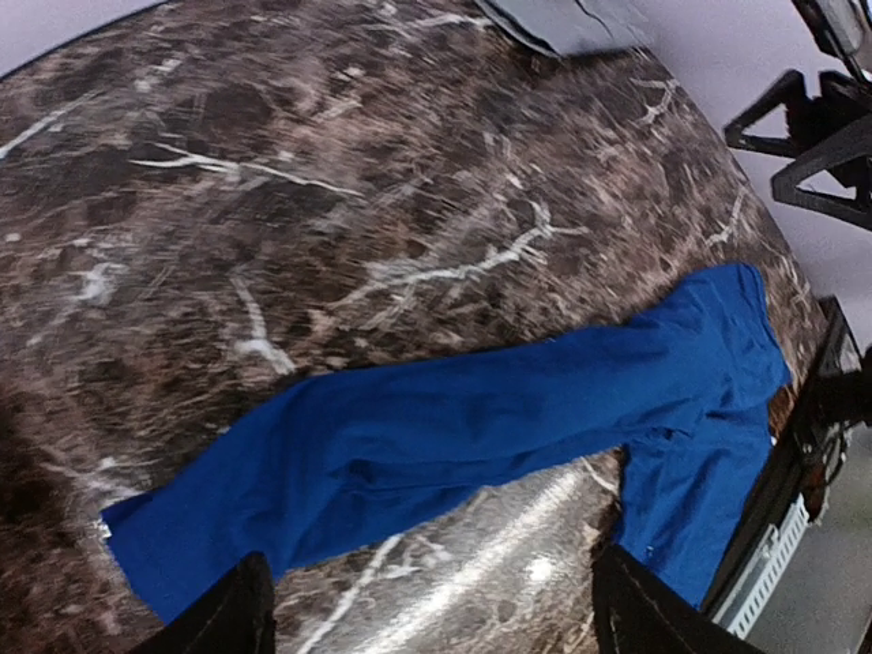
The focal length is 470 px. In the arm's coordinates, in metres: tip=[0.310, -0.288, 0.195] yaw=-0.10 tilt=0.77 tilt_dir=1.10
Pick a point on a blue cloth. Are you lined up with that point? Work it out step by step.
Blue cloth: at (359, 455)
Where the gripper would land if lowered vertically: (332, 508)
Error right in the image ~ 0.009 m
Error up in the image ~ 0.030 m
Image right, in the arm's axes = (cos(yaw), sin(yaw)) = (cos(-0.10), sin(-0.10)) = (0.995, -0.100)
Image up, in the arm's axes = (-sin(yaw), cos(yaw)) = (0.100, 0.995)
Move = error right * image right + error up * image up = 0.009 * (0.995, -0.100) + 0.030 * (0.100, 0.995) = (0.012, 0.029) m
Goal = tip + move = (0.310, -0.288) + (0.012, 0.029) = (0.322, -0.259) m
Distance to move = sqrt(0.012**2 + 0.029**2) = 0.031 m
Lined up (within 0.02 m)? 0.031 >= 0.02, so no
